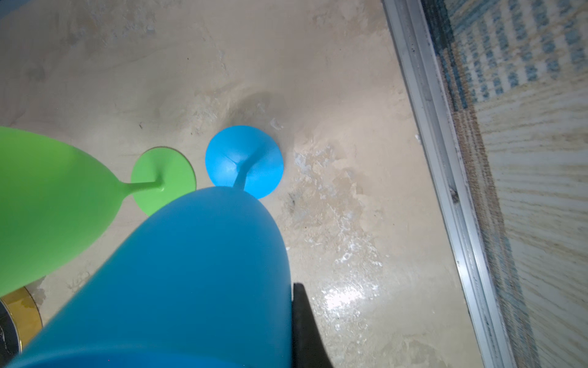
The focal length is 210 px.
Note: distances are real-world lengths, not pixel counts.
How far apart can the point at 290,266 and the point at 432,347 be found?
0.171 m

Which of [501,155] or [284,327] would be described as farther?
[501,155]

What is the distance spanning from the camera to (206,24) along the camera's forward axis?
8.45 inches

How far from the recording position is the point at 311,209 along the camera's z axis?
0.722 feet

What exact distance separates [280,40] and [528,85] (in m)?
0.212

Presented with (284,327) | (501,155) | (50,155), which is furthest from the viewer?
(501,155)

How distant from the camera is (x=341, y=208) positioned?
218 mm

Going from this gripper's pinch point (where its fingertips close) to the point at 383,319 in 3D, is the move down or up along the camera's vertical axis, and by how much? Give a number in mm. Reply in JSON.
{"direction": "down", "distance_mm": 88}

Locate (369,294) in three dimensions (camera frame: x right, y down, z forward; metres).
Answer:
(0.085, 0.114, 0.222)

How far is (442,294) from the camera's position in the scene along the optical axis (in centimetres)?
21.6

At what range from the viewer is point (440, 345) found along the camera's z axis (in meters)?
0.220

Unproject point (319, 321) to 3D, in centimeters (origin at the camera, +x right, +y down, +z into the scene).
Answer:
(3.2, 14.4, 22.8)

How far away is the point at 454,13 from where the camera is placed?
20.5cm

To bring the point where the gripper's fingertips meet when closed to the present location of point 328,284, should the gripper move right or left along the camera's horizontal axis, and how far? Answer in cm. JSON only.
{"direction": "right", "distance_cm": 4.2}

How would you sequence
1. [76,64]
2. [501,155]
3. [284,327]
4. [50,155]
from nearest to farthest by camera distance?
[284,327], [50,155], [501,155], [76,64]

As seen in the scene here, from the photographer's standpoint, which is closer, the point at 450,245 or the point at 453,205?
the point at 450,245

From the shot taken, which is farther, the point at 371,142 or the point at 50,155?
the point at 371,142

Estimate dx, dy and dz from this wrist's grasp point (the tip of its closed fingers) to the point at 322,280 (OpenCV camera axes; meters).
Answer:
(0.035, 0.050, 0.130)

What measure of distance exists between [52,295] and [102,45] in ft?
0.923

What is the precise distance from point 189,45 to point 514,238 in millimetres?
386

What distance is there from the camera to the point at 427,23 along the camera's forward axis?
0.789 feet

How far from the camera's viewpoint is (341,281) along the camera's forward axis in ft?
0.733

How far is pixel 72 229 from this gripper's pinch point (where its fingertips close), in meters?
0.117

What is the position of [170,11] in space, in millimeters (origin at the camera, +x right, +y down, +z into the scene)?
(-126, -166, 217)

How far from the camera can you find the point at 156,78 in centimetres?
22.2

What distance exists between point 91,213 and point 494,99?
0.323m
